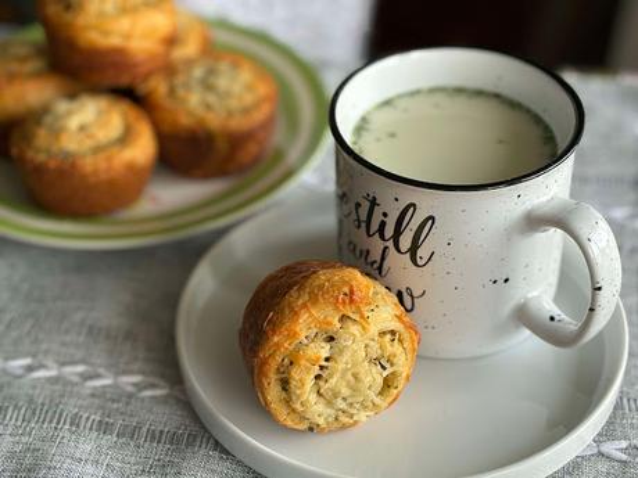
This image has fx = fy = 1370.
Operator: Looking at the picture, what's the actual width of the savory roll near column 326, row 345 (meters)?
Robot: 0.060m.
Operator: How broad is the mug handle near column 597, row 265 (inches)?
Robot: 1.3in.
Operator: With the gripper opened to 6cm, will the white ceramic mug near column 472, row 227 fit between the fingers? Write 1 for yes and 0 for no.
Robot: 0
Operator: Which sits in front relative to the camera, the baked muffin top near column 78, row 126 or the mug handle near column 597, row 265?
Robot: The mug handle.
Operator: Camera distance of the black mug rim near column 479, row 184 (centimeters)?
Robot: 46.0cm.
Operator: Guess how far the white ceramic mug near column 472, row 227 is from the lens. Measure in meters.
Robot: 0.471m.
